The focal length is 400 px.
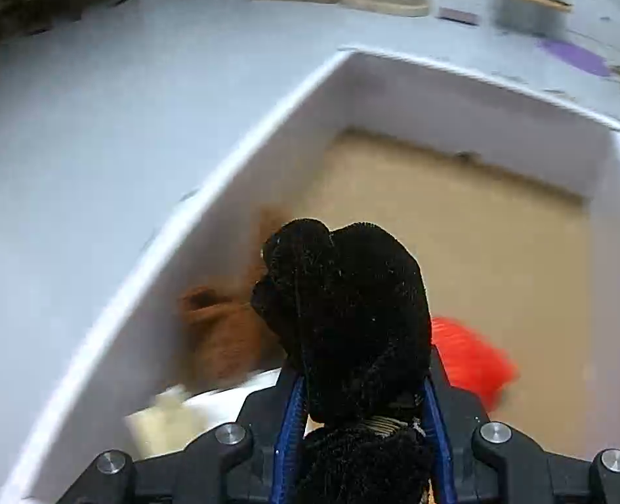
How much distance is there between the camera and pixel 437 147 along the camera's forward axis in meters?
0.433

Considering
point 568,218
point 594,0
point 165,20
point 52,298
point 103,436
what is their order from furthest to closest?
point 165,20
point 594,0
point 52,298
point 568,218
point 103,436

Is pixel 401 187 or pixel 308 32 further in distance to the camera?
pixel 308 32

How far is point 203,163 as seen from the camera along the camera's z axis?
1.465m

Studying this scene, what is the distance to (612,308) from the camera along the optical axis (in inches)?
9.75

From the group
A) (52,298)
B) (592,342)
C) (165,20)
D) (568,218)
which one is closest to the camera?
(592,342)

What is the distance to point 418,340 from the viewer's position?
11.3 cm

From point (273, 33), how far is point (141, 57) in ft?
2.729

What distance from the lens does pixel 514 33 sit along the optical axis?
2144 mm

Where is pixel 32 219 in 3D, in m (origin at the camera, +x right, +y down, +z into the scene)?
(-1.129, -0.129, 1.353)

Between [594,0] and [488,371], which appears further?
[594,0]

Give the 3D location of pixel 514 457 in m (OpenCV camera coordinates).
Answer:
(0.043, 0.045, 0.071)

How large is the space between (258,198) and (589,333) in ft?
0.974

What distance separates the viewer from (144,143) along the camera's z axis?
5.160 feet

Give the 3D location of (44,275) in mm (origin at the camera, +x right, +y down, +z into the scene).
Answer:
(-929, 77, 1187)

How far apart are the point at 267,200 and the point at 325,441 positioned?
9.69 inches

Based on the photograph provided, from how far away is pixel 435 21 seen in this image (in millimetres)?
2196

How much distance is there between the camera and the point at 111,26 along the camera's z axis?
2570 mm

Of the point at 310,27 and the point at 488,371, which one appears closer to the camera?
the point at 488,371

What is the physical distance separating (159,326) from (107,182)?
1445mm

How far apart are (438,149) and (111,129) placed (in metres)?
1.706

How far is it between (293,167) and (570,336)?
0.282 m

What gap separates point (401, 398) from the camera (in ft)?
0.360
